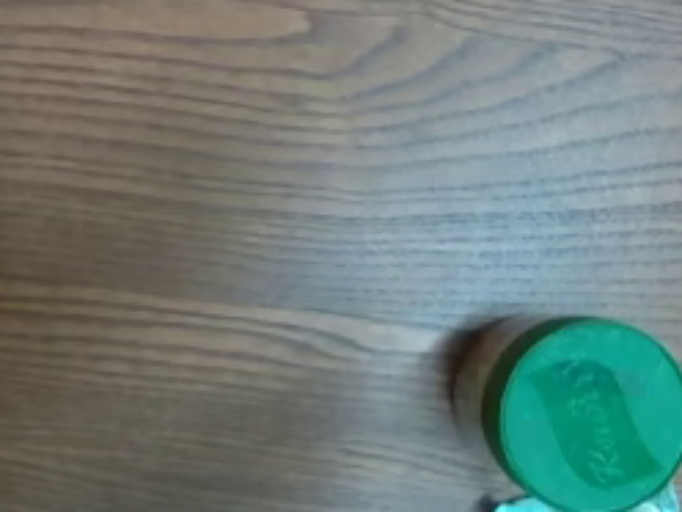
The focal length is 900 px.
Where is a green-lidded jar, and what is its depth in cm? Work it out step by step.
Location: (576, 406)
Edge pixels: (573, 317), (573, 510)
Apparent span = 510 - 317 = 193 px
Real span ≈ 6.3 cm
Distance from the camera = focal length · real span / apparent span = 900 · 6.3 / 193 = 29.4 cm
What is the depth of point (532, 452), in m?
0.292
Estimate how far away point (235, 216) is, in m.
0.369
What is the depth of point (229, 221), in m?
0.369
